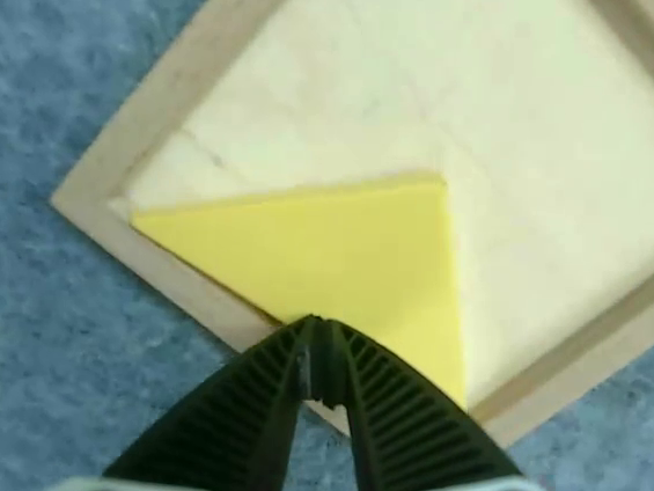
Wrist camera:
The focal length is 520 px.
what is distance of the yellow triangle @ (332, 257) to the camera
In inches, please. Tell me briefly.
4.6 inches, roughly.
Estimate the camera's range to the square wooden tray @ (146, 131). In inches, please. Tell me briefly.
Around 4.2 inches.
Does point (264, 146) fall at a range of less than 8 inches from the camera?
Yes
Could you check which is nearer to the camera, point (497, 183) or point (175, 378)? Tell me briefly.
I'd say point (497, 183).
